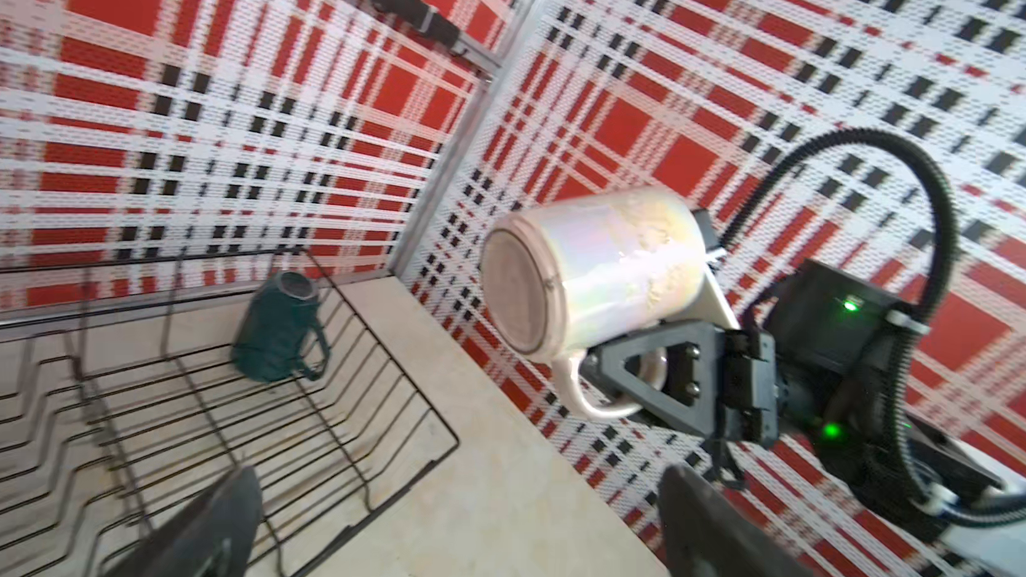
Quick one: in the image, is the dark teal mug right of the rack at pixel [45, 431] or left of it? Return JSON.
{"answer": "right"}
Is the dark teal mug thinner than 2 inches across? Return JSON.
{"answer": false}
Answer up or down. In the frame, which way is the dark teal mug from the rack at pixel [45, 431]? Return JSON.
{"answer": "up"}
